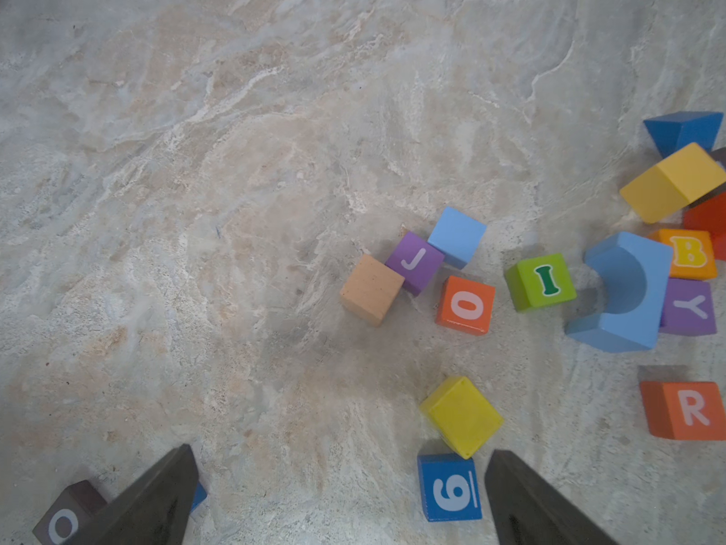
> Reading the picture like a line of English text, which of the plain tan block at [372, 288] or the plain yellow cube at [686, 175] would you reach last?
The plain yellow cube.
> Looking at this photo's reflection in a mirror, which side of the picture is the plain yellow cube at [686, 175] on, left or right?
Left.
